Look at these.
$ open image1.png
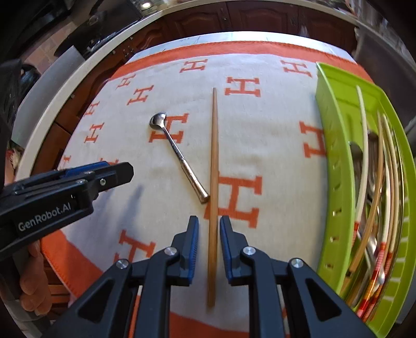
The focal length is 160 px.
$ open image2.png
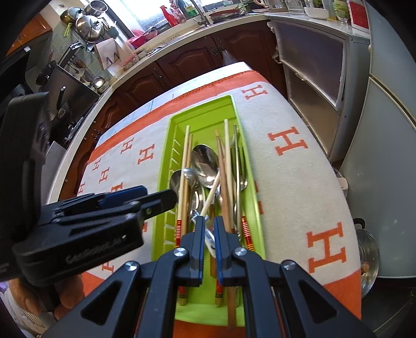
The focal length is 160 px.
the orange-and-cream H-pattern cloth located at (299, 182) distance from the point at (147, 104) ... 54.2 cm
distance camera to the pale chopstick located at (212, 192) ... 18.2 cm
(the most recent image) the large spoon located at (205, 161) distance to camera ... 20.6 cm
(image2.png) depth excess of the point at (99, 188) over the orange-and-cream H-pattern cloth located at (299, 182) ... 19.6 cm
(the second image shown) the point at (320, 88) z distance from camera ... 46.9 cm
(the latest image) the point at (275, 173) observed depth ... 18.9 cm
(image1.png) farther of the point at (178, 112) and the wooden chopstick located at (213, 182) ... The point at (178, 112)
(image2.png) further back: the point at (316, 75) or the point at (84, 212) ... The point at (316, 75)
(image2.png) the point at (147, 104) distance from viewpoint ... 49.9 cm
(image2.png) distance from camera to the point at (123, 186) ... 31.1 cm
